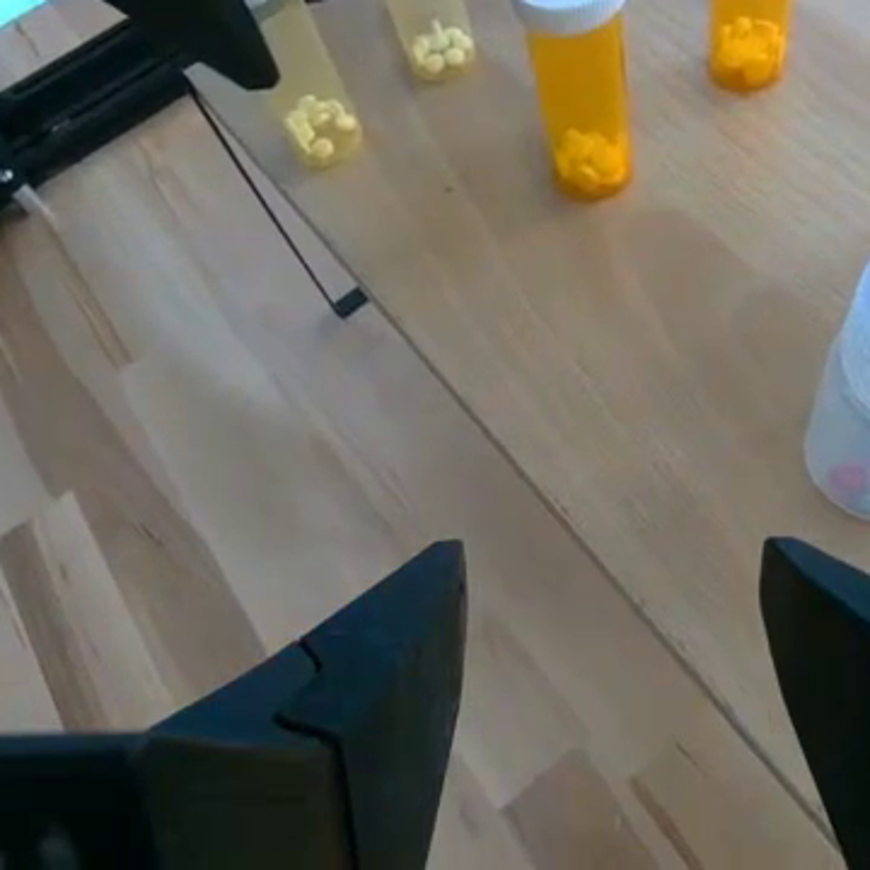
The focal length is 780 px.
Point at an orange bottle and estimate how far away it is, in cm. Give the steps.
Position in the image: (576, 97)
Opposite edges: (541, 100), (627, 97)
Apparent size = sqrt((627 - 541)^2 + (100 - 97)^2) = 86 px
Real size: about 2.2 cm
Distance = focal length * real size / apparent size = 780 * 2.2 / 86 = 20.0 cm
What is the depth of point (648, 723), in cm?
29.9
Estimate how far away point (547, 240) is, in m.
0.22
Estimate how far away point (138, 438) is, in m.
0.39
